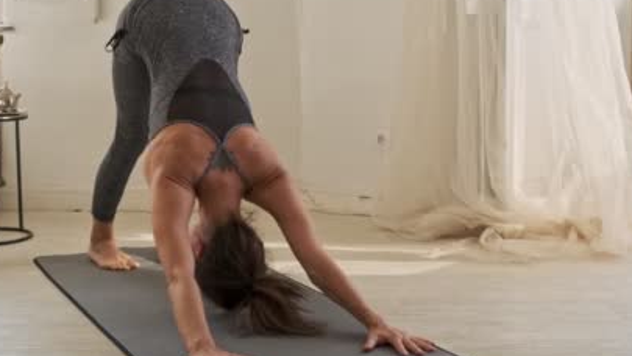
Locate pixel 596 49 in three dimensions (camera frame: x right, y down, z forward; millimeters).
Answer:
(1092, -501, 3781)

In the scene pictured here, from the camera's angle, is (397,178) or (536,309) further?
(397,178)

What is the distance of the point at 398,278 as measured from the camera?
3.24 metres

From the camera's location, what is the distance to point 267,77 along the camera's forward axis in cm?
472

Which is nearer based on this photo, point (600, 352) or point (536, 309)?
point (600, 352)

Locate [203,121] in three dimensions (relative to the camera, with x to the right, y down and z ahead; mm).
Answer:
(-284, -144, 2450)

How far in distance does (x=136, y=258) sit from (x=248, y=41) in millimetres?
1543

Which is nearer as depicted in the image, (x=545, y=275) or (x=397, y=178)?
(x=545, y=275)

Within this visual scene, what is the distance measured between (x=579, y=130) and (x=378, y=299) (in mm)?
1280

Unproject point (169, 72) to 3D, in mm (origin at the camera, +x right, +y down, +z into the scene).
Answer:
(-401, -288, 2643)

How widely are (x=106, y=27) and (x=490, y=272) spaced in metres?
2.31

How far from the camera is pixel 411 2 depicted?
4076mm

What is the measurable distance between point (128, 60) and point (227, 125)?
2.07ft

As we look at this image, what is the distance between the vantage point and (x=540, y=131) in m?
3.92

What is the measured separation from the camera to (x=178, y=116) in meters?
2.47

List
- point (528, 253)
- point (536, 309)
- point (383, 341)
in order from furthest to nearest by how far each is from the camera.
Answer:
point (528, 253) > point (536, 309) > point (383, 341)

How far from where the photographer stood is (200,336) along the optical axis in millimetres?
2178

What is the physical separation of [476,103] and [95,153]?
6.19 ft

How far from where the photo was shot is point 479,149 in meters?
3.97

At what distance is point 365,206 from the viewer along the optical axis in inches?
179

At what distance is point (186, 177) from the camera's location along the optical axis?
2339 millimetres

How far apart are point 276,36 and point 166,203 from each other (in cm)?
253

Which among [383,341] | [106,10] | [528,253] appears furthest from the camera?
[106,10]
